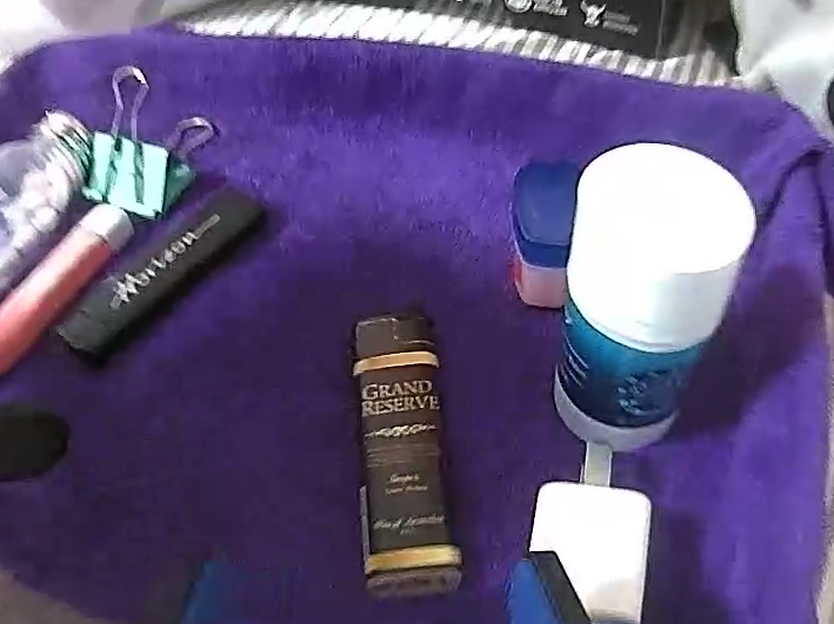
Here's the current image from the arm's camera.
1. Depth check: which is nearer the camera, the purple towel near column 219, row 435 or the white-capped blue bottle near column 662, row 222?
white-capped blue bottle
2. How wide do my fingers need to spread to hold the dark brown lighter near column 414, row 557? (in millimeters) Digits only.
20
